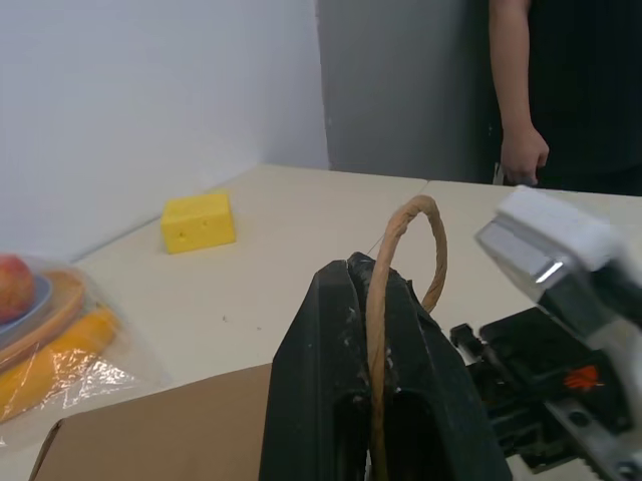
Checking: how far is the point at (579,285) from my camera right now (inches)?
roughly 4.1 in
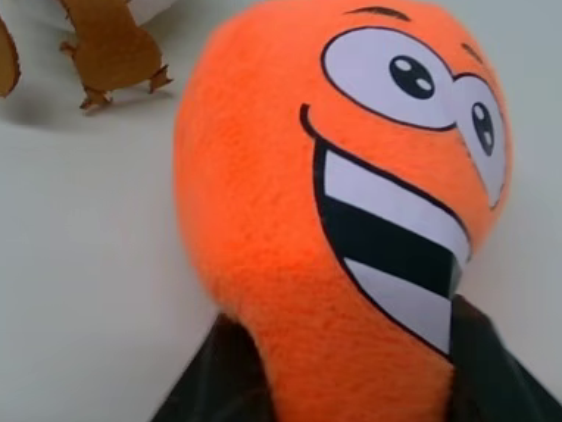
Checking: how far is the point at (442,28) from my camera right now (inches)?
roughly 3.9 in
